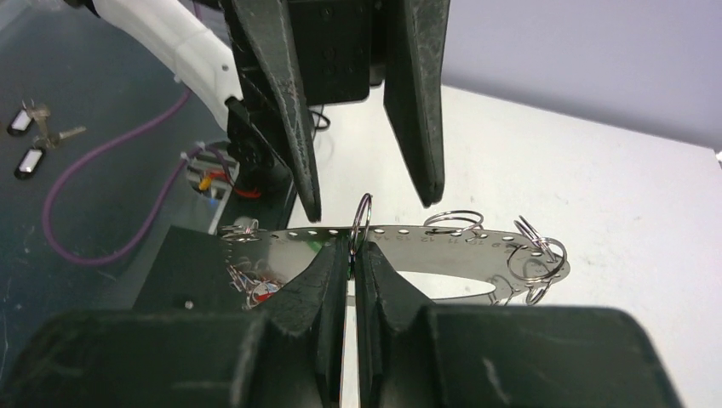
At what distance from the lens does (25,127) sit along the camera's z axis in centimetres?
47.9

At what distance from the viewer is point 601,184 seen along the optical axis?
0.59m

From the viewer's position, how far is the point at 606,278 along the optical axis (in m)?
0.50

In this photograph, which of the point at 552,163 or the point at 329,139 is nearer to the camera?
the point at 329,139

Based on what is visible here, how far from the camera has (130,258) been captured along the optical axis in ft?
1.38

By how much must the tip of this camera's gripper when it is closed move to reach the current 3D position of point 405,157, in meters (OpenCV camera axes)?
(0.023, -0.037, 0.005)

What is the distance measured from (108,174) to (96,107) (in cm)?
12.1

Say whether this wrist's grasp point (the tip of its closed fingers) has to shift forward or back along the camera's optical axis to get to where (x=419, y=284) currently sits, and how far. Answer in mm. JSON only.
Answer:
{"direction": "forward", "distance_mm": 310}

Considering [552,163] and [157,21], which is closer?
[157,21]

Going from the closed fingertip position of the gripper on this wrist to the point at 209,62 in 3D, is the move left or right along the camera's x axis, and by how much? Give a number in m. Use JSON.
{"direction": "left", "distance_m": 0.148}

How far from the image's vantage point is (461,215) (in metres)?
0.52

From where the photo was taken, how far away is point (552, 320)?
0.03 metres

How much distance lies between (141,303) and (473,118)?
0.54 meters

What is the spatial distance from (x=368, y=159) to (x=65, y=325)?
518 mm

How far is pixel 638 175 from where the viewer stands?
0.61 metres

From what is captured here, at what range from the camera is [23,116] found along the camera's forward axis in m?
0.49

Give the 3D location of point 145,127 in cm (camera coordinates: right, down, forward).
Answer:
(-29.6, -10.5, 50.9)

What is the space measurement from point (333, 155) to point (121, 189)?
278mm

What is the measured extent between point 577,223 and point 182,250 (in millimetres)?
543

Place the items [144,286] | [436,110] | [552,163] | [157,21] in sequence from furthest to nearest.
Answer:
[552,163], [144,286], [157,21], [436,110]

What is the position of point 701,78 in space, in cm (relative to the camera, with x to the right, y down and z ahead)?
(54.8, -20.0, 58.3)

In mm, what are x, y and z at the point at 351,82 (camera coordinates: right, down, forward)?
(-3, -59, 180)

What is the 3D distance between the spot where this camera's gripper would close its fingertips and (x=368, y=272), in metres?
0.04

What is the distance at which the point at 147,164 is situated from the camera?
483mm

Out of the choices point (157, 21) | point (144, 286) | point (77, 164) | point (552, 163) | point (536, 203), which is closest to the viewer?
point (157, 21)

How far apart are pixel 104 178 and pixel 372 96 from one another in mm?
403
